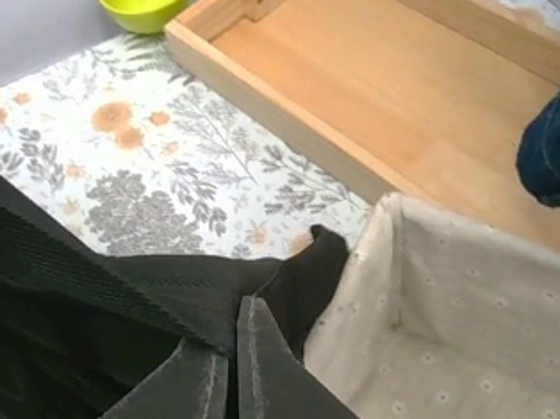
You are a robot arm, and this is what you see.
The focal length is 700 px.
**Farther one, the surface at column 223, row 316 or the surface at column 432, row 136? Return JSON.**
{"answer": "surface at column 432, row 136"}

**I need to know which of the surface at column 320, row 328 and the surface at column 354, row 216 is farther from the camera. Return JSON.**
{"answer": "surface at column 354, row 216"}

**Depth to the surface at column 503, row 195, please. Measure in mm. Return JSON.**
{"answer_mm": 635}

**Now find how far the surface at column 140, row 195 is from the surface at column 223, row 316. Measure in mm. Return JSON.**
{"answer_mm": 574}

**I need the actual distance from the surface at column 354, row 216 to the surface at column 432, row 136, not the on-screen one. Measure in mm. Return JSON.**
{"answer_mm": 115}

